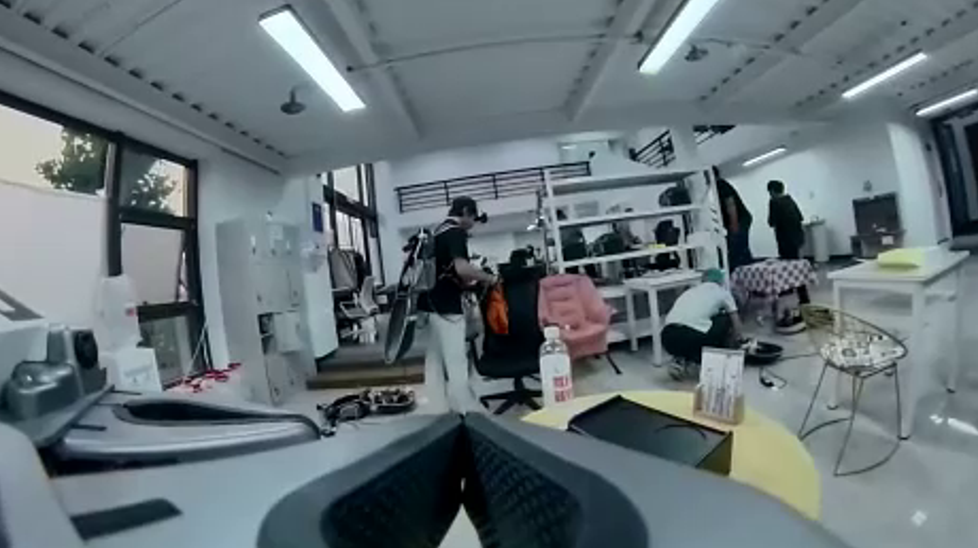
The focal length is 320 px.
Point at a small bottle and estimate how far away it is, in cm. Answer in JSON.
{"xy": [555, 368], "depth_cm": 63.3}
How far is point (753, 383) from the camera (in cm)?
175.5
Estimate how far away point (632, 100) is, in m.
3.497
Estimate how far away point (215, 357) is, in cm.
259.2
